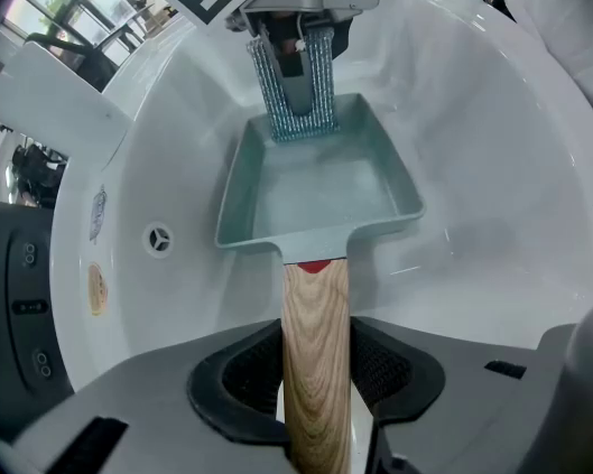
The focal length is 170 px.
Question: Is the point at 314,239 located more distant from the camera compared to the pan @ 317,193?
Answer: Nope.

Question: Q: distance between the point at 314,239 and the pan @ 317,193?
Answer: Approximately 6.9 centimeters.

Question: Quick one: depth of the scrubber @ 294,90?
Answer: Approximately 13.8 centimeters.

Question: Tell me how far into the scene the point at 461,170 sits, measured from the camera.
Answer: Approximately 13.5 centimeters.

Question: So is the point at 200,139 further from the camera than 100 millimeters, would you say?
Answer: Yep.

